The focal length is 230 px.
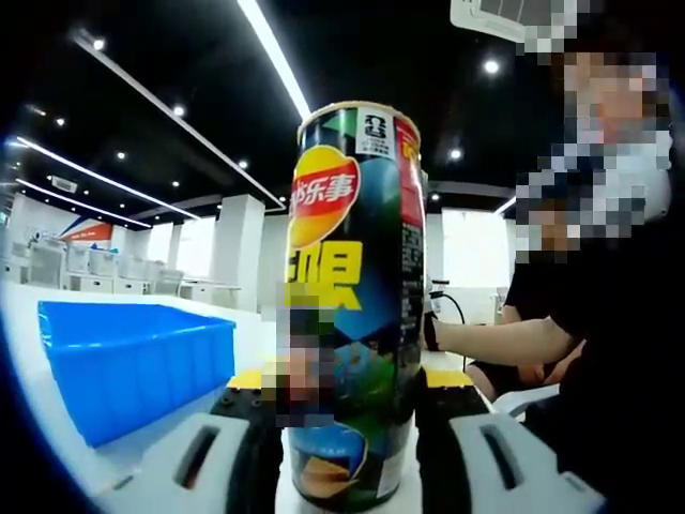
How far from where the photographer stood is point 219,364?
0.200 meters

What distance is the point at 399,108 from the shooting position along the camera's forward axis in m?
2.161

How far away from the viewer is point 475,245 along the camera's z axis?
163.71 inches

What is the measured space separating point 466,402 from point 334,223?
0.272ft

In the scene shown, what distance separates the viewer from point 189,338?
15.5cm

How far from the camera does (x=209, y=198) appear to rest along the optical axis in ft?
14.665

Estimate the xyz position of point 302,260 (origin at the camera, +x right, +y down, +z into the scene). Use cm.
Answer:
(-1.6, 0.0, 7.6)

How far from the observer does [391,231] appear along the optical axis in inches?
2.92

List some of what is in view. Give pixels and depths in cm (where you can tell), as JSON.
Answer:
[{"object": "person", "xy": [610, 321]}, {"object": "chip can", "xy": [353, 300], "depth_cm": 7.1}]

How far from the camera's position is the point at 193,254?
15.648 feet

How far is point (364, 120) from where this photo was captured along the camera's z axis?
0.265 ft

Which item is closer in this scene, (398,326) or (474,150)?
(398,326)

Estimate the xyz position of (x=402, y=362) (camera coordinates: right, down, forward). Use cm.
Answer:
(1.9, 3.6, 7.2)

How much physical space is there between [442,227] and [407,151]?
4.721 m

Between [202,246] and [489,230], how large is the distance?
6.716 metres

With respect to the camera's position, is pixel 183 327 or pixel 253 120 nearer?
pixel 183 327

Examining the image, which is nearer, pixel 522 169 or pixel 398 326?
pixel 398 326

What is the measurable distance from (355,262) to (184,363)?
189 millimetres
